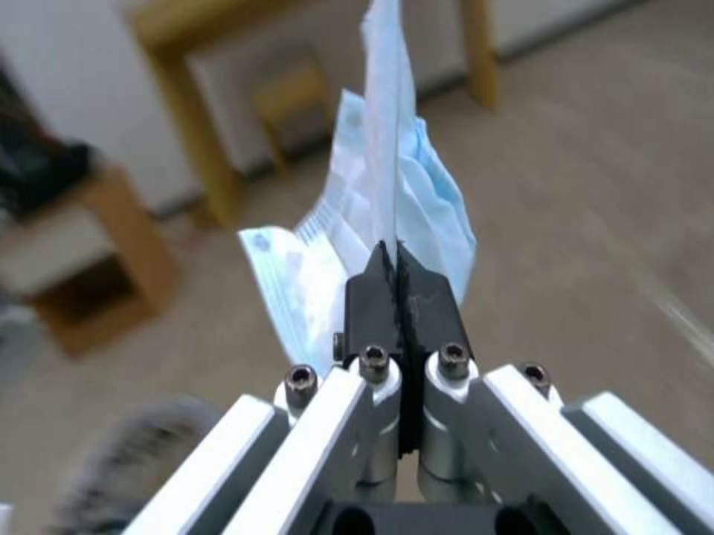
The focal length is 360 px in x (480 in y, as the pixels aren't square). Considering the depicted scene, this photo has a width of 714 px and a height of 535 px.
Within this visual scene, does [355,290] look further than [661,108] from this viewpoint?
No

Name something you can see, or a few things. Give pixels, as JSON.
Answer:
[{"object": "mask", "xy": [416, 201]}]

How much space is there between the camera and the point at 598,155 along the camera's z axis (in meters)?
1.15

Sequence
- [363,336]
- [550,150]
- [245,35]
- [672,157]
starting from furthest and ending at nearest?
[245,35]
[550,150]
[672,157]
[363,336]

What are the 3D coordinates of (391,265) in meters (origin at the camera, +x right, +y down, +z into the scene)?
(0.012, -0.001, 0.129)

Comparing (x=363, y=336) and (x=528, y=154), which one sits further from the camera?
(x=528, y=154)

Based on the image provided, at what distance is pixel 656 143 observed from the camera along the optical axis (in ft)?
3.51

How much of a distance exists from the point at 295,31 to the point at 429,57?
723mm

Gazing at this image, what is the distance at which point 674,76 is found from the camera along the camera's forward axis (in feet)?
4.06

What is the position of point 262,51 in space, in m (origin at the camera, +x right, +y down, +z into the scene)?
(-0.511, -0.865, 1.918)

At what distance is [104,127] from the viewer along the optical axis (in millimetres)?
1857

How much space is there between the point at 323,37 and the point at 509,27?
100.9 cm

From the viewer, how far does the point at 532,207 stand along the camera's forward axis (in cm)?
110.8

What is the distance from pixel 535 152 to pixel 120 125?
196.9cm

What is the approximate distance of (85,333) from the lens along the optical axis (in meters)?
1.36

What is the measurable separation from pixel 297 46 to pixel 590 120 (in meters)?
1.40

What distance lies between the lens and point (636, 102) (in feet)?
4.06

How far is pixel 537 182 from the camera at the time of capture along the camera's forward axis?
119.3cm
